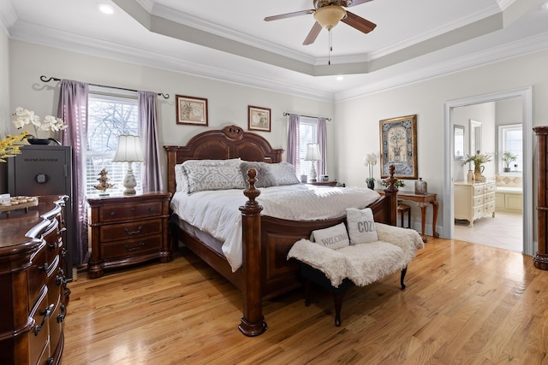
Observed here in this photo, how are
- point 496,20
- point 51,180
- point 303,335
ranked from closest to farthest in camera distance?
point 303,335 < point 51,180 < point 496,20

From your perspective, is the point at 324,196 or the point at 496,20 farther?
the point at 496,20

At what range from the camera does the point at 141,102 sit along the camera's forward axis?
361 centimetres

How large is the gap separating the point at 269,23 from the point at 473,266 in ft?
12.6

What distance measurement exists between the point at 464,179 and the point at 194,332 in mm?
6336

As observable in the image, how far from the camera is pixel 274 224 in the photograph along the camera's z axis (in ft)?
7.17

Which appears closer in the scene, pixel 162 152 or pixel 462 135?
pixel 162 152

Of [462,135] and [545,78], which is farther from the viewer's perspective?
[462,135]

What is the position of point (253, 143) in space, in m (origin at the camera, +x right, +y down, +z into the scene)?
(-0.35, -0.68, 4.69)

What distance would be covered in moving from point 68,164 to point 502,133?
28.4 ft

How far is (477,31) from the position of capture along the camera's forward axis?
133 inches

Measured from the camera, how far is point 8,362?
0.98 meters

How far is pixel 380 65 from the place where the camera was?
4406 millimetres

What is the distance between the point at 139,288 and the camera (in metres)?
2.71

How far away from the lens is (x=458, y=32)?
354 centimetres

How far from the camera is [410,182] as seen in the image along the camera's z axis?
479 cm

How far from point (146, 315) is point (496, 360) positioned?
2.45 meters

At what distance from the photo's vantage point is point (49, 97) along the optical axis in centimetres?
311

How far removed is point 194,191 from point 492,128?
7.34 meters

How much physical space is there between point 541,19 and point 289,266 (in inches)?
149

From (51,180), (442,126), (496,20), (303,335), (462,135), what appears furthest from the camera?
(462,135)

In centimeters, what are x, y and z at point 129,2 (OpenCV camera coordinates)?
(-147, -185, 279)

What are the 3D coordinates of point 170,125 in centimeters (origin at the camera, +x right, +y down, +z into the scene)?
(-149, -83, 394)
